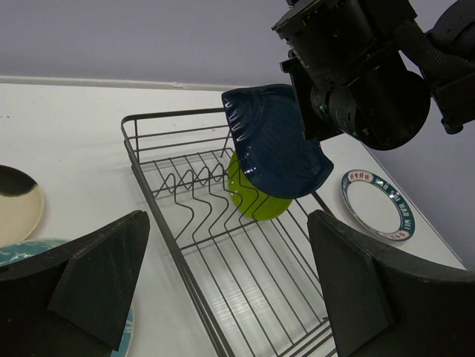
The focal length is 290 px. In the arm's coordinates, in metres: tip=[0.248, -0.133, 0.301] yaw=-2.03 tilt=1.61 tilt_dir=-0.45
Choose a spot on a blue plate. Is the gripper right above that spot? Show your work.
Blue plate: pixel (286, 165)
Spot straight below the gripper: (154, 344)
Offset right in the picture ≈ 0.126 m
Offset up in the picture ≈ 0.203 m
Picture right, in the arm's axes = (cos(yaw), sin(yaw)) = (cos(-2.03), sin(-2.03)) = (-0.443, -0.896)
Picture up, in the arm's axes = (-sin(yaw), cos(yaw)) = (0.896, -0.443)
Move = offset right × picture right + offset up × picture up = 0.126 × (-0.443, -0.896) + 0.203 × (0.896, -0.443) = (0.126, -0.203) m
Target = tip + move = (0.248, -0.133) + (0.126, -0.203) = (0.374, -0.336) m
Distance to move = √(0.126² + (-0.203)²) = 0.239 m
Lined up (within 0.02 m)? 0.239 ≥ 0.02, so no
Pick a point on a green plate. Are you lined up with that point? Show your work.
Green plate: pixel (257, 206)
Spot straight below the gripper: (154, 344)
Offset right in the picture ≈ 0.132 m
Offset up in the picture ≈ 0.215 m
Picture right, in the arm's axes = (cos(yaw), sin(yaw)) = (cos(-2.03), sin(-2.03)) = (-0.443, -0.896)
Picture up, in the arm's axes = (-sin(yaw), cos(yaw)) = (0.896, -0.443)
Move = offset right × picture right + offset up × picture up = 0.132 × (-0.443, -0.896) + 0.215 × (0.896, -0.443) = (0.134, -0.214) m
Target = tip + move = (0.248, -0.133) + (0.134, -0.214) = (0.382, -0.347) m
Distance to move = √(0.134² + (-0.214)²) = 0.252 m
Lined up (within 0.02 m)? 0.252 ≥ 0.02, so no
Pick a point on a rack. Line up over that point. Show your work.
Rack: pixel (246, 269)
Spot straight below the gripper: (154, 344)
Offset right in the picture ≈ 0.123 m
Offset up in the picture ≈ 0.113 m
Picture right, in the arm's axes = (cos(yaw), sin(yaw)) = (cos(-2.03), sin(-2.03)) = (-0.443, -0.896)
Picture up, in the arm's axes = (-sin(yaw), cos(yaw)) = (0.896, -0.443)
Move = offset right × picture right + offset up × picture up = 0.123 × (-0.443, -0.896) + 0.113 × (0.896, -0.443) = (0.047, -0.160) m
Target = tip + move = (0.248, -0.133) + (0.047, -0.160) = (0.295, -0.293) m
Distance to move = √(0.047² + (-0.160)²) = 0.167 m
Lined up to begin with (within 0.02 m)? 0.167 ≥ 0.02, so no
